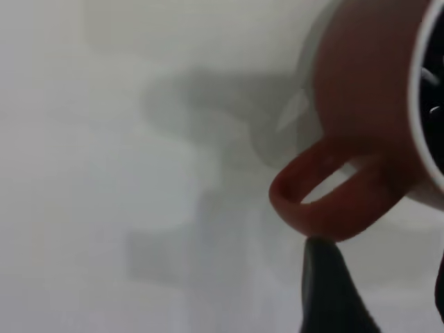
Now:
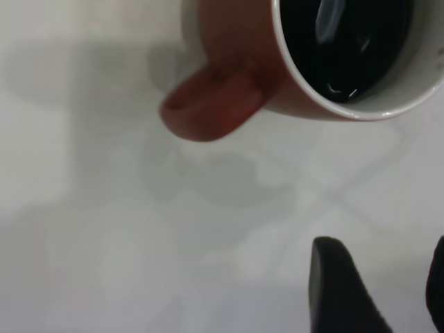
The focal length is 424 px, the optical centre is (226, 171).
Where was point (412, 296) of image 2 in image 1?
out of view
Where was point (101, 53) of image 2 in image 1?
[266, 103]
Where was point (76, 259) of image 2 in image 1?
[264, 313]
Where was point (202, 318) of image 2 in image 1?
out of view
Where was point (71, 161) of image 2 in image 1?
[248, 216]
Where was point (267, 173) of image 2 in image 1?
out of view
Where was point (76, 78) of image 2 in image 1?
[245, 133]
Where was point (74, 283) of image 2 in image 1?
out of view
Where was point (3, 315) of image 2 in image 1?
out of view
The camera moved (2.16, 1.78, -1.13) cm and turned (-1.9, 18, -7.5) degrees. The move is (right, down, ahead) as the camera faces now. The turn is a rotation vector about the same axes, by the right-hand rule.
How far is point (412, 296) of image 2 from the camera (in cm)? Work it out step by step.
In image 1: out of view, so can't triangulate
Depth ≈ 31.5 cm
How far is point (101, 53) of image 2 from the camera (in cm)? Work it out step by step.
In image 1: (266, 103)
Lens distortion: small
With the camera's turn undone = (266, 103) rotated by (1.9, -18, 7.5) degrees = (141, 84)
Parallax in x = 141 − 101 = 40 px
Pixels from centre = 141 − 226 = -85 px
Depth = (focal length × move right − pixels from centre × move ahead) ÷ parallax = (424 × 2.16 − (-85) × (-1.13)) ÷ 40 = (915.84 − 96.05) ÷ 40 = 819.79 ÷ 40 = 20.5 cm
